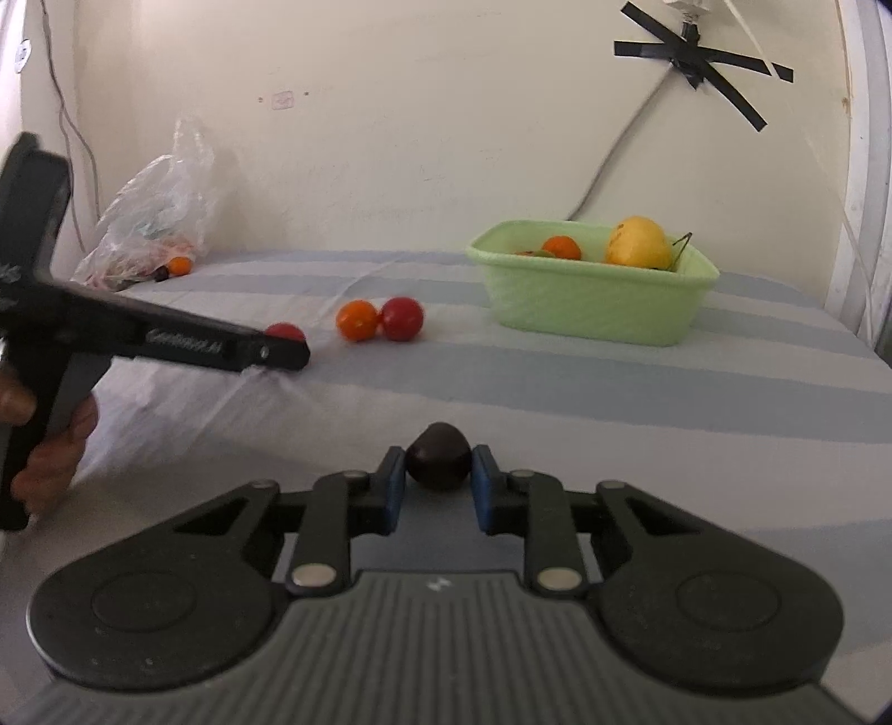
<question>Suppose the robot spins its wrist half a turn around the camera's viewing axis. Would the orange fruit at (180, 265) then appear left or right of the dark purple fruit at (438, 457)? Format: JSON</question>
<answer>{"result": "right"}</answer>
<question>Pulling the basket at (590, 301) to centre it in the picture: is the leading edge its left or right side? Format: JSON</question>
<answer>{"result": "left"}</answer>
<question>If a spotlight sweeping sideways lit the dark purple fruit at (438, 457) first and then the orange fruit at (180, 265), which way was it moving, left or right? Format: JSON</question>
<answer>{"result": "left"}</answer>
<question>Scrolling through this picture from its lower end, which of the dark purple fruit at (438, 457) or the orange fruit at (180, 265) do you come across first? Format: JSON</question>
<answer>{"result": "the dark purple fruit"}</answer>
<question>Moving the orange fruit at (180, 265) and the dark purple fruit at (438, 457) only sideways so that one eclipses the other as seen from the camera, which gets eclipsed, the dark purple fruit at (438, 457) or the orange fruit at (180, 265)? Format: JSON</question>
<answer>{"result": "the orange fruit"}</answer>
